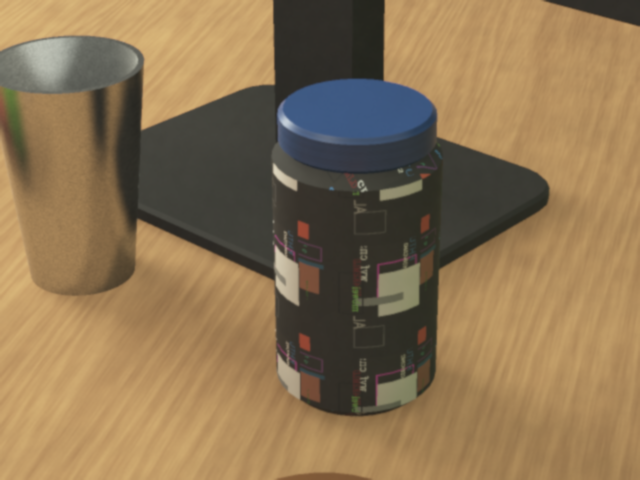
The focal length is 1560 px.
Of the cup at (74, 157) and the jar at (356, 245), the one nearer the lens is the jar.
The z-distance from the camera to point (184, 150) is 33.8 inches.
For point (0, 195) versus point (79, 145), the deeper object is point (0, 195).
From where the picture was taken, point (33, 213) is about 28.2 inches away.
